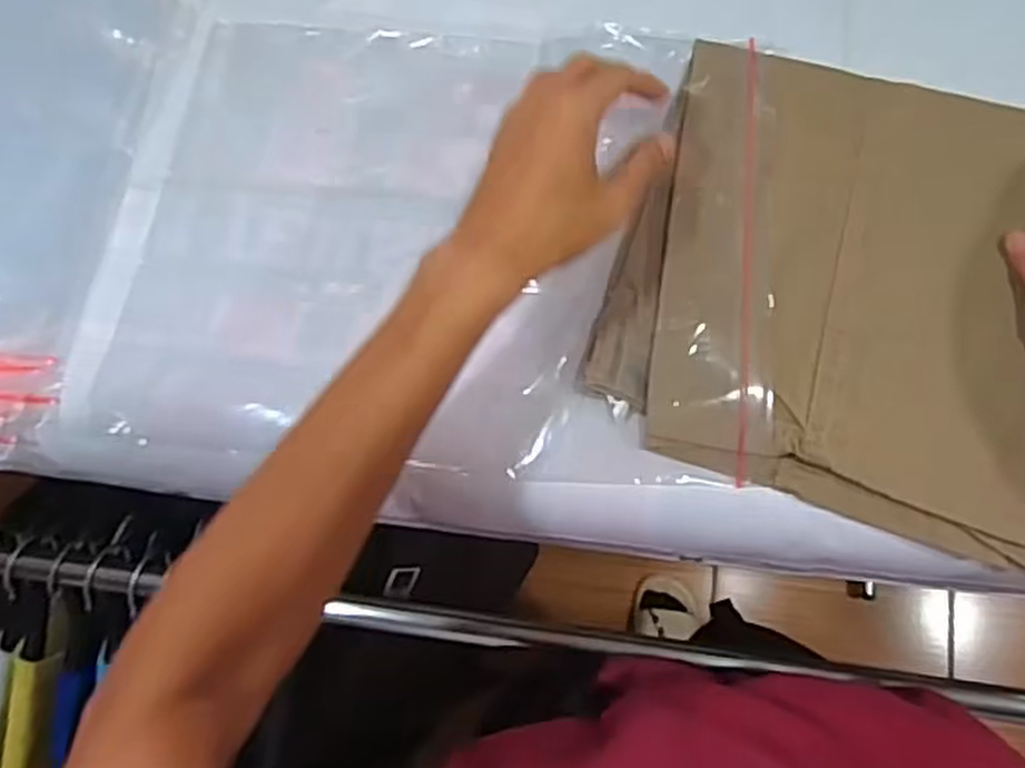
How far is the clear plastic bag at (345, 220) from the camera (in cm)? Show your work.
Edges: (91, 427), (695, 49)
Physical size ≈ 44.5 cm
Size in pixels = √((695 - 91)² + (427 - 49)²) = 713 px
Focal length ≈ 840 px
Distance from the camera = focal length · physical size / size in pixels = 840 · 44.5 / 713 = 52.4 cm
